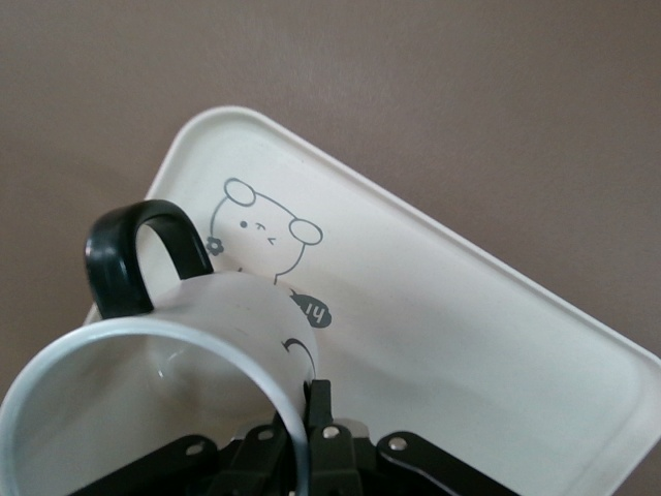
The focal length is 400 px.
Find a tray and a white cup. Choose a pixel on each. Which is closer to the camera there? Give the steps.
Tray: pixel (444, 346), depth ≈ 22.7 cm
White cup: pixel (205, 364), depth ≈ 19.8 cm
Compare the depths: 19.8 < 22.7
Answer: white cup
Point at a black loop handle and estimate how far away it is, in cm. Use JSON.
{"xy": [120, 293], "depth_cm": 12.5}
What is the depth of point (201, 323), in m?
0.13
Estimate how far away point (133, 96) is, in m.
0.21
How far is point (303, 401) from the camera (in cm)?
13.8
